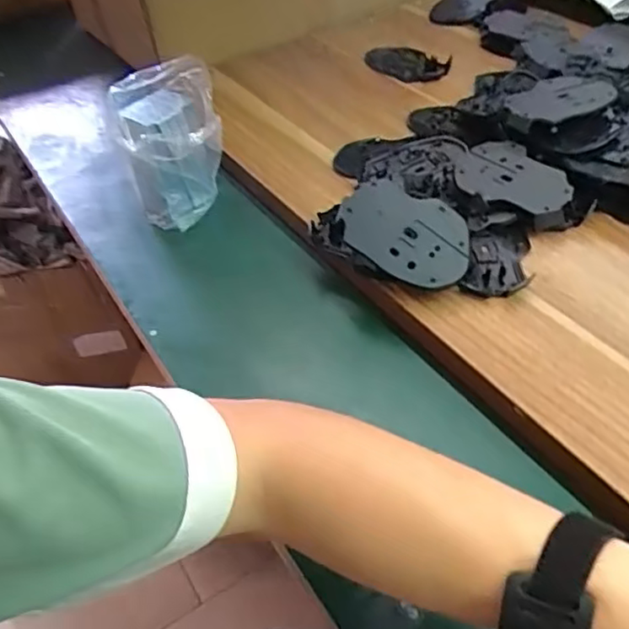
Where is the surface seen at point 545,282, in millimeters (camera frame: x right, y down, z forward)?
(184, -25, 520)

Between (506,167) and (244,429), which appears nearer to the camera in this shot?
(244,429)

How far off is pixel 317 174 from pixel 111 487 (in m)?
0.42

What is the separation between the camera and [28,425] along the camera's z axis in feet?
0.87

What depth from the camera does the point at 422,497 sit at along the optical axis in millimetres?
307

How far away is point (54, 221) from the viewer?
3.735 ft

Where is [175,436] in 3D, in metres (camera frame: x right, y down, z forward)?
(-0.065, 0.057, 0.307)

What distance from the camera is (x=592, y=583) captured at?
0.27 meters

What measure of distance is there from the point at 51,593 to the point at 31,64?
0.97 metres

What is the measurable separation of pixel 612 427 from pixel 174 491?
0.29 meters

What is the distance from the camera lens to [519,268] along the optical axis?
1.780 feet

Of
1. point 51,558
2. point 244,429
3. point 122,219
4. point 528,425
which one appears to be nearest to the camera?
point 51,558

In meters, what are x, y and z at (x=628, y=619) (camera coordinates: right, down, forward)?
(0.125, 0.121, 0.260)

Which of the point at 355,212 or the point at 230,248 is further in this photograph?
the point at 230,248

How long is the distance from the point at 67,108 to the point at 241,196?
33.8 cm

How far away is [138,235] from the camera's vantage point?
0.65m

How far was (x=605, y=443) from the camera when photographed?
0.42 metres

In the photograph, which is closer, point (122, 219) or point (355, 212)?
point (355, 212)

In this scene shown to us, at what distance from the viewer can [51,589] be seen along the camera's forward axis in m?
0.29

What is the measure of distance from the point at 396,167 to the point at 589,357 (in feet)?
0.87

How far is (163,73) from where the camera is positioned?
58.4cm

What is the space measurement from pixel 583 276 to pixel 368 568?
0.33m

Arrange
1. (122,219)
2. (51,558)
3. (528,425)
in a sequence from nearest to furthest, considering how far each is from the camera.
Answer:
(51,558) → (528,425) → (122,219)
